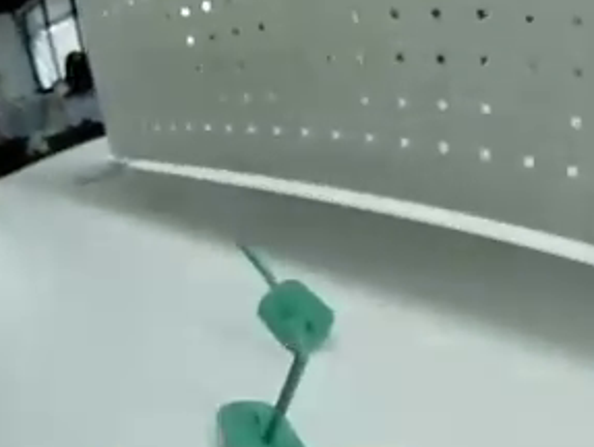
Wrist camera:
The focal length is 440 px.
**Question:** Depth reading at the spot at (71, 90) in millimetres?
**Answer:** 2674 mm

**Question:** Depth reading at the spot at (282, 170) in millimetres?
**Answer:** 330 mm

**Question:** Depth reading at the spot at (5, 282) in millimetres?
**Answer:** 253 mm

**Question:** Depth reading at the spot at (63, 44) in millimetres?
**Answer:** 4309 mm

